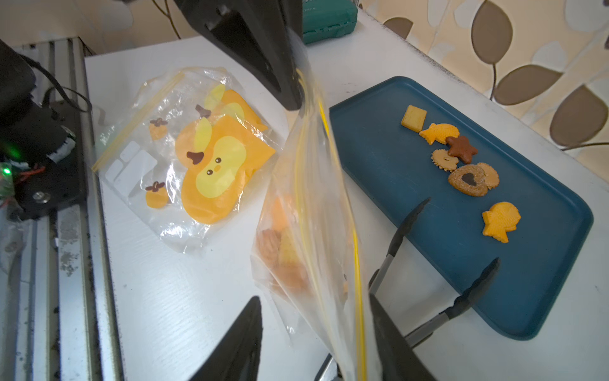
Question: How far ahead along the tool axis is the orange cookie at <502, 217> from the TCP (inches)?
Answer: 7.1in

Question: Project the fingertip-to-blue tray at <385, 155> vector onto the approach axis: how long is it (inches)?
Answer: 10.7in

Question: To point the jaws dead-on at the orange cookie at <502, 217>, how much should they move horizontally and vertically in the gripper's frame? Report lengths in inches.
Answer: Right 10.3in / down 3.0in

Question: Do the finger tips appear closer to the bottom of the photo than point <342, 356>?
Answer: No

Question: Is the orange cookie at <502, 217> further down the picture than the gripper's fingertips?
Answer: No

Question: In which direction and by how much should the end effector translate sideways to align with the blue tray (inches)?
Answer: Right 4.8in

